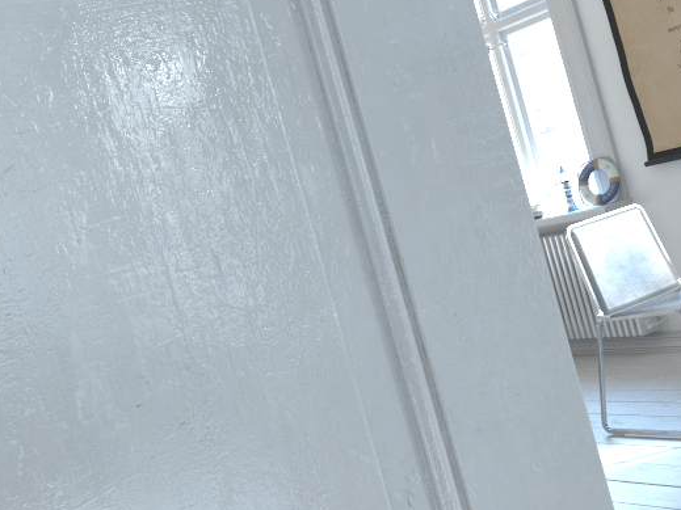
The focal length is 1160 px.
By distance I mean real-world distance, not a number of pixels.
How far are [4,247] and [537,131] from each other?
18.9 ft

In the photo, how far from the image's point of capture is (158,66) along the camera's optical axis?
2.33ft

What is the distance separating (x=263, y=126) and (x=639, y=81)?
488 cm

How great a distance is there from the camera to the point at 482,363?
0.81 meters

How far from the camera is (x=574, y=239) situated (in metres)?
4.46

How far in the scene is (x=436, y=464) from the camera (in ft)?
2.59

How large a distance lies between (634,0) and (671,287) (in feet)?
4.71

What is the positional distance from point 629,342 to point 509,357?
523 centimetres

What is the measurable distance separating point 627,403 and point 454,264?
4245 millimetres

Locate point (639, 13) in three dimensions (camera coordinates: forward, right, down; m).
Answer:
(5.26, 1.33, -1.08)

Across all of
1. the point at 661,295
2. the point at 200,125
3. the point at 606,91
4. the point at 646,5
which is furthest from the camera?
the point at 606,91

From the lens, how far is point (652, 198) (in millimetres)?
5538

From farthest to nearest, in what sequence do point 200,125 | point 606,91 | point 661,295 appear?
point 606,91, point 661,295, point 200,125

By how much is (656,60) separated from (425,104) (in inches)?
185

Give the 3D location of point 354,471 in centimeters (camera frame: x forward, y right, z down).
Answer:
(75, 1, 14)

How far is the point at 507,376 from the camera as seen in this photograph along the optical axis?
0.82 metres

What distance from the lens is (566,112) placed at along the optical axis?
6023 millimetres

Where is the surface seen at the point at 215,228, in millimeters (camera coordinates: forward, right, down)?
(719, -77, -16)

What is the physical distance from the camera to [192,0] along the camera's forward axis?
73 cm

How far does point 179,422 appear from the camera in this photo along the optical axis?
0.69 m

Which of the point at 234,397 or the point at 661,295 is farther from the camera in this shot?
the point at 661,295

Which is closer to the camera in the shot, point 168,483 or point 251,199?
point 168,483

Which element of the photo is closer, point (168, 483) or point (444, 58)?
point (168, 483)
